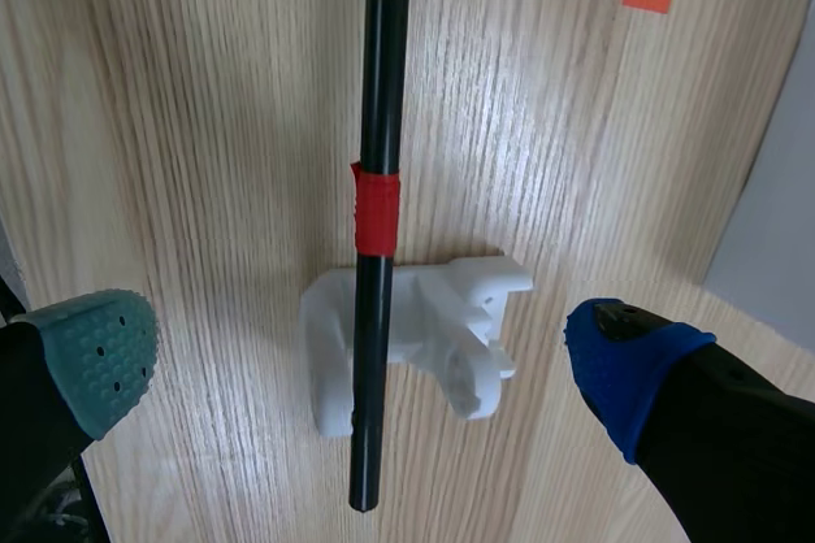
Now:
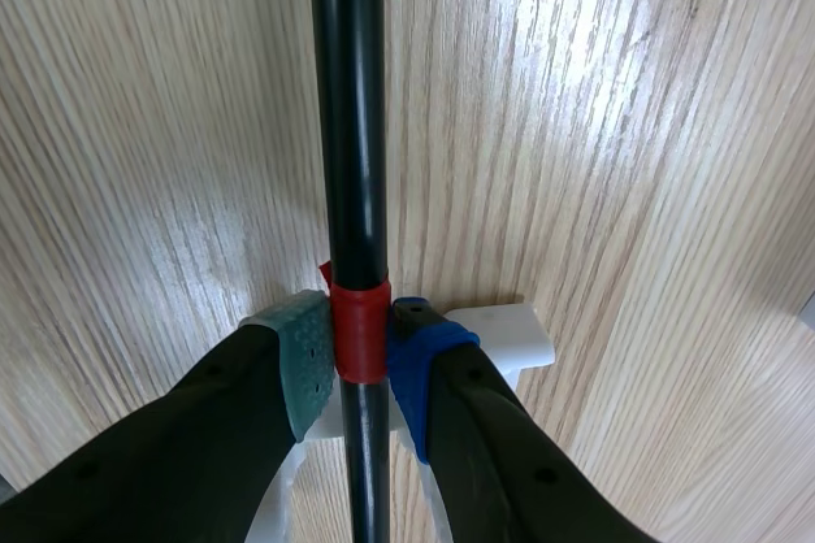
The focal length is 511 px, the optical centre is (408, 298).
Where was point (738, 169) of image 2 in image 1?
[645, 159]
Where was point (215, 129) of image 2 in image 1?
[304, 102]
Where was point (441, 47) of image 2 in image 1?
[454, 59]
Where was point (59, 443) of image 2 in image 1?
hidden
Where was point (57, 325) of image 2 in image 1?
[154, 256]
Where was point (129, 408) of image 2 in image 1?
[189, 344]
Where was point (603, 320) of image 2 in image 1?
[562, 280]
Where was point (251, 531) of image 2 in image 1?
[324, 386]
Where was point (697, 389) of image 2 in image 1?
hidden
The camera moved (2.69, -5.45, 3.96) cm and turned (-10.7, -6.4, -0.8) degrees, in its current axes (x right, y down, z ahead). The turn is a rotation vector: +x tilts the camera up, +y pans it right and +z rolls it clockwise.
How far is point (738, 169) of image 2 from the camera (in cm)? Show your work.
In image 1: (645, 159)
Lens distortion: small
Without the rotation = (645, 159) rotated by (10.7, 6.4, 0.8) degrees = (743, 41)
Shift in y = 41 - 169 = -128 px
Pixels from centre = 41 - 298 = -257 px
Depth = (focal length * move down - pixels from centre * move ahead) / shift = (511 * (-5.45) - (-257) * 3.96) / (-128) = (-2784.95 - (-1017.72)) / (-128) = -1767.23 / (-128) = 13.8 cm
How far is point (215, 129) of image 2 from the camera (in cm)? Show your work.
In image 1: (304, 102)
Lens distortion: small
Without the rotation = (304, 102) rotated by (10.7, 6.4, 0.8) degrees = (359, -14)
Shift in x = 359 - 215 = 144 px
Pixels from centre = 359 - 408 = -49 px
Depth = (focal length * move right - pixels from centre * move ahead) / shift = (511 * 2.69 - (-49) * 3.96) / 144 = (1374.59 - (-194.04)) / 144 = 1568.63 / 144 = 10.9 cm
